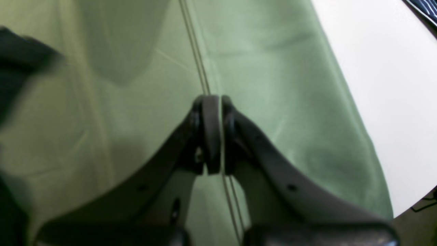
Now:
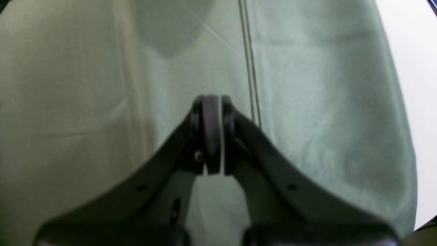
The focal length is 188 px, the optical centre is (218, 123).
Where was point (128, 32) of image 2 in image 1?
[83, 68]
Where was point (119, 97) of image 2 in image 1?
[81, 130]
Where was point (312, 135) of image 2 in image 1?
[272, 137]
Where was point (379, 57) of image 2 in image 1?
[324, 54]
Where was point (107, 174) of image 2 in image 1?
[77, 206]
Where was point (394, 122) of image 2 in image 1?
[347, 112]
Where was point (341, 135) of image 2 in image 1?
[299, 132]
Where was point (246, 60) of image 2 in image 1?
[199, 76]
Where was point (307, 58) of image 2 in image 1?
[256, 66]
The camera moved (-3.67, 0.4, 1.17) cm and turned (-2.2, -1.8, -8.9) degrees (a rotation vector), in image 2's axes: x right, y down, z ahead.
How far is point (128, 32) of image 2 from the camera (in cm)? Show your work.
In image 1: (83, 68)
Lens distortion: small
With the camera's turn undone = (83, 68) rotated by (2.2, 1.8, 8.9) degrees = (100, 42)
Shift in x = 100 - 128 = -28 px
Pixels from centre = 100 - 218 = -118 px
Depth = (focal length * move right - pixels from centre * move ahead) / shift = (188 * (-3.67) - (-118) * 1.17) / (-28) = (-689.96 - (-138.06)) / (-28) = -551.9 / (-28) = 19.7 cm
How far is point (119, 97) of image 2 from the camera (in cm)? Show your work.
In image 1: (81, 130)
Lens distortion: small
With the camera's turn undone = (81, 130) rotated by (2.2, 1.8, 8.9) degrees = (91, 102)
Shift in x = 91 - 119 = -28 px
Pixels from centre = 91 - 218 = -127 px
Depth = (focal length * move right - pixels from centre * move ahead) / shift = (188 * (-3.67) - (-127) * 1.17) / (-28) = (-689.96 - (-148.59)) / (-28) = -541.37 / (-28) = 19.3 cm
